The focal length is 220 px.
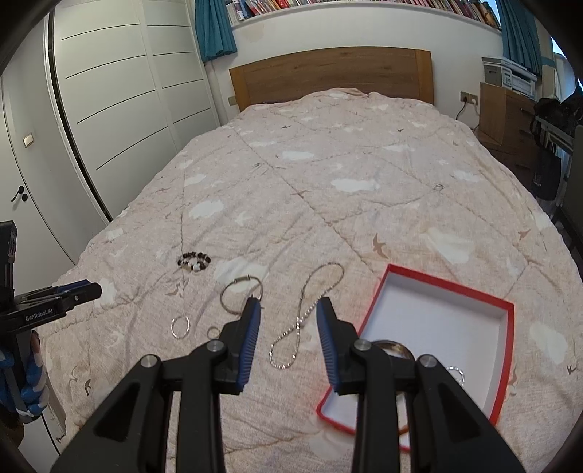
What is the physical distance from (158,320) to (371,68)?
1789 mm

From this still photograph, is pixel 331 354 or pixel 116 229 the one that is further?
pixel 116 229

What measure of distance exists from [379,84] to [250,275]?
1.63 meters

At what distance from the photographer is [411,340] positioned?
229 mm

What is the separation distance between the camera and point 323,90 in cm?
135.4

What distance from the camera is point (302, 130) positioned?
91.8cm

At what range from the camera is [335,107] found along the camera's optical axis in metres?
1.06

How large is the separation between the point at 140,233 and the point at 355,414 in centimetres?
63.3

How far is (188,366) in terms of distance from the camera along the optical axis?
0.06 m

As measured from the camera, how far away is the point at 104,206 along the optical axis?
88.0cm

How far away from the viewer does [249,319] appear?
0.316ft

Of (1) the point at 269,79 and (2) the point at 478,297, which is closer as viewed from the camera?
(2) the point at 478,297

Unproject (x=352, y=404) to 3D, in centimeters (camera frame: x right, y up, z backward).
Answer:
(7.0, -17.3, -19.2)

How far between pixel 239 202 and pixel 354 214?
0.884ft

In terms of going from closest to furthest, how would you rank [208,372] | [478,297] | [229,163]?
[208,372], [478,297], [229,163]

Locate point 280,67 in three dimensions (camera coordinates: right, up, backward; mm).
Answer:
(-59, 1353, -1310)

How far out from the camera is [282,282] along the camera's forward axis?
33.0 centimetres
